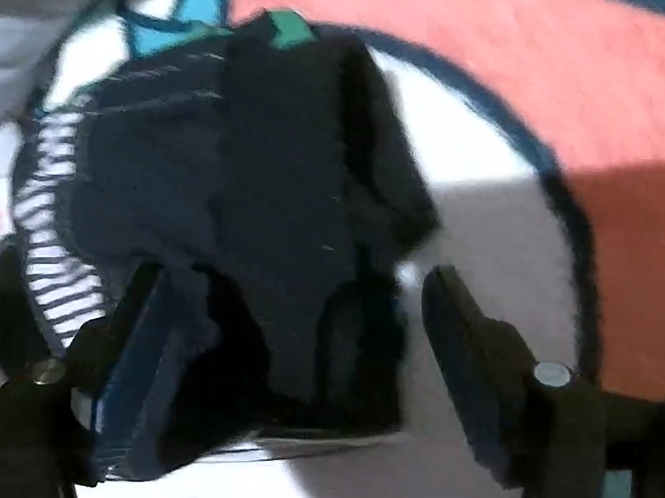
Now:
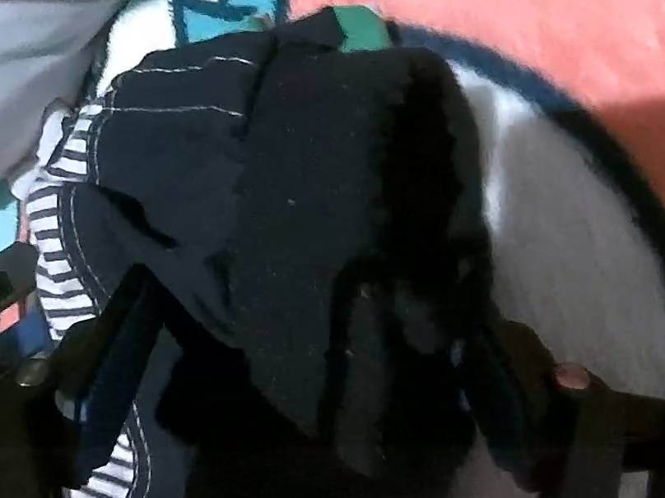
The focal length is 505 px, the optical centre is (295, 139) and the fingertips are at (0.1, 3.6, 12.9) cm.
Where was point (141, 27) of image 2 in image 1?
[92, 44]
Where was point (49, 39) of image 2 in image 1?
[9, 52]
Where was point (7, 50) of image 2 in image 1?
out of view
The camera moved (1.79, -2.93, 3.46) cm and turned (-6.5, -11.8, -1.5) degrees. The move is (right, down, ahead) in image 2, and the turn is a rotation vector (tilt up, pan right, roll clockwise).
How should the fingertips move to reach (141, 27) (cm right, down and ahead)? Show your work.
In image 1: (92, 44)
Lens distortion: too large to triangulate
Depth by eye ≈ 22.4 cm
Right of the camera ≈ -7.2 cm
Down from the camera ≈ -5.2 cm
Offset = (right, down, depth) − fingertips = (-7.2, -5.2, 22.4) − (0.1, 3.6, 12.9) = (-7.3, -8.8, 9.5) cm
Would closing now pinch that exact spot? no
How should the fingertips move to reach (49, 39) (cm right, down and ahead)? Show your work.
In image 1: (9, 52)
Lens distortion: too large to triangulate
Depth by eye ≈ 22.3 cm
Right of the camera ≈ -12.1 cm
Down from the camera ≈ -4.9 cm
Offset = (right, down, depth) − fingertips = (-12.1, -4.9, 22.3) − (0.1, 3.6, 12.9) = (-12.2, -8.5, 9.4) cm
Would closing now pinch that exact spot? no
